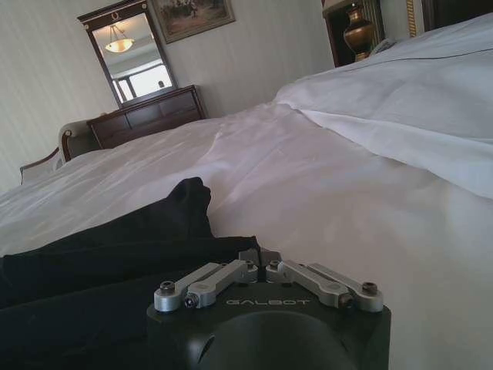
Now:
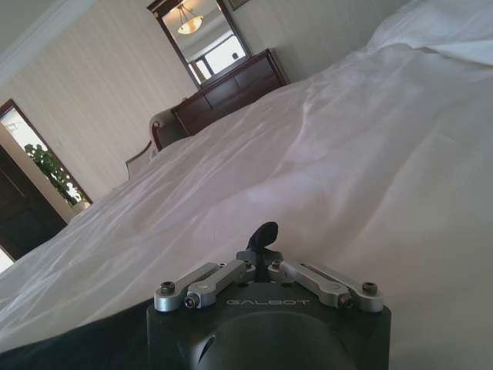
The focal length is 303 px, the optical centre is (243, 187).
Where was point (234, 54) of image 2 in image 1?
[160, 82]
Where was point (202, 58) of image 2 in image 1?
[127, 78]
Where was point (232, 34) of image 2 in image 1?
[161, 63]
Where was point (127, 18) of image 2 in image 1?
[53, 22]
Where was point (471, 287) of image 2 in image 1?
[266, 200]
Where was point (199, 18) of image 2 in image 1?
[130, 40]
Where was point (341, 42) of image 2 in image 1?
[257, 94]
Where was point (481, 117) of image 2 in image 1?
[297, 145]
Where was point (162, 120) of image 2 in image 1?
[75, 130]
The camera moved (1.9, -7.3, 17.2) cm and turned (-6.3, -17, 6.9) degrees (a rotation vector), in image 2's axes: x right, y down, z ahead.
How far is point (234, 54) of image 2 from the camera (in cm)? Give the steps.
In image 1: (160, 82)
Lens distortion: small
With the camera's turn undone = (160, 82) rotated by (6.3, 17, -6.9) degrees = (236, 54)
Disparity in x = 236 - 234 = 2 px, too small to triangulate
Estimated depth ≈ 311.2 cm
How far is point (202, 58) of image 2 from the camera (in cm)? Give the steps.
In image 1: (127, 78)
Lens distortion: small
With the camera's turn undone = (127, 78) rotated by (6.3, 17, -6.9) degrees = (206, 57)
Disparity in x = 206 - 202 = 4 px, too small to triangulate
Estimated depth ≈ 317.9 cm
